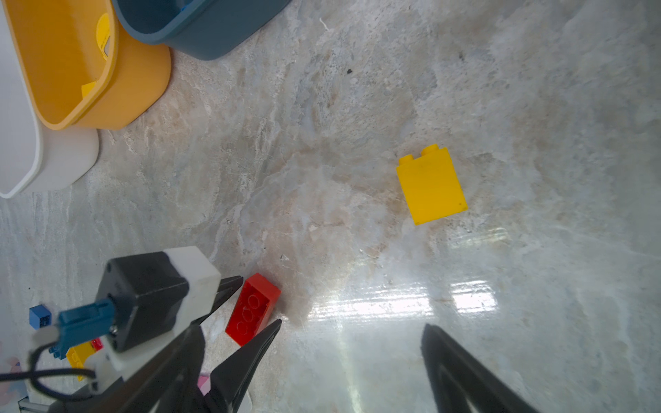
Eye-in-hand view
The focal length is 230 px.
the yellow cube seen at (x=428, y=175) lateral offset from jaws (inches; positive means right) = +2.9
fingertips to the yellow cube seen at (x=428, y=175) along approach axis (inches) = 3.0
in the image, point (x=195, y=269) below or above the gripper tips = above
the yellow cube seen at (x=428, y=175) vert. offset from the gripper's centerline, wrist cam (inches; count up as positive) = +1.5
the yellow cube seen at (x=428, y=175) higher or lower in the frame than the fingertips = higher
